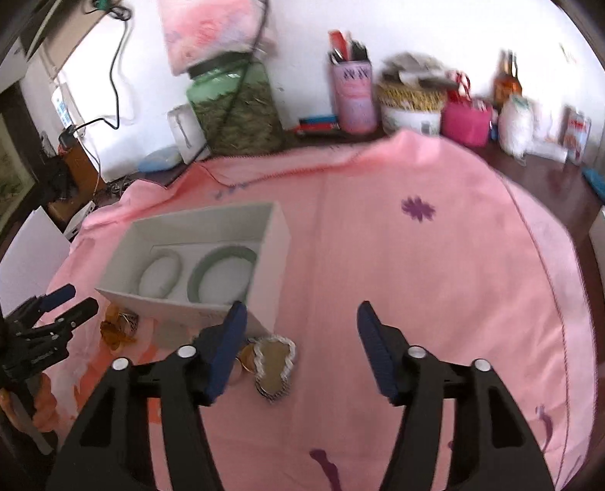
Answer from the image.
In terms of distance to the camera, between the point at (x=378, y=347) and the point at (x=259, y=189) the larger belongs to the point at (x=259, y=189).
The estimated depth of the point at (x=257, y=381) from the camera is 135mm.
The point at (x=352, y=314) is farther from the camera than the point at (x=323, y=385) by 28mm.
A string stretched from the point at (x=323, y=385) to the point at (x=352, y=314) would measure 53mm.
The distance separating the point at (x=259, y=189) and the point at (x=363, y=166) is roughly 127mm.
